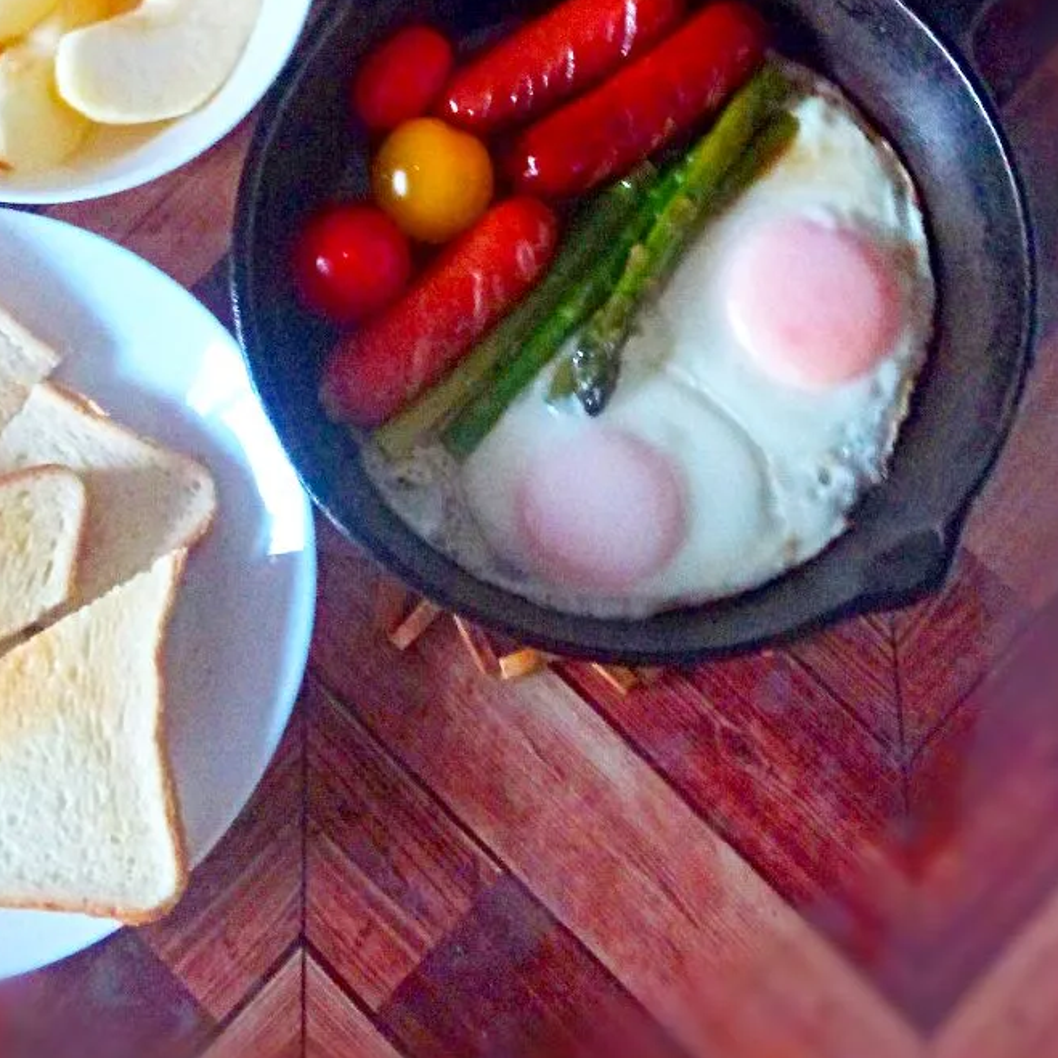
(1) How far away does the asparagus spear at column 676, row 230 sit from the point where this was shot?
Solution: 577 millimeters.
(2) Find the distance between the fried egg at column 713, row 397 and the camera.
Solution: 579 millimeters.
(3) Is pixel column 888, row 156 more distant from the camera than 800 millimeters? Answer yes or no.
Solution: No.
